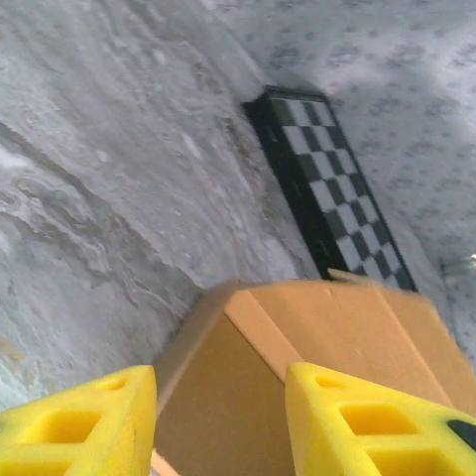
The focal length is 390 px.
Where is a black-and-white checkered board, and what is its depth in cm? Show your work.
Pixel: (323, 156)
Edge pixels: (294, 94), (382, 281)
Size in pixels = sqrt((382 - 294)^2 + (281 - 94)^2) = 207 px
Actual size ≈ 27.8 cm
Depth = focal length * actual size / size in pixels = 390 * 27.8 / 207 = 52.4 cm
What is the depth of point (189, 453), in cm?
26.7
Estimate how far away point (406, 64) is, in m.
0.570
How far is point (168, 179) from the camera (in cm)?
37.0
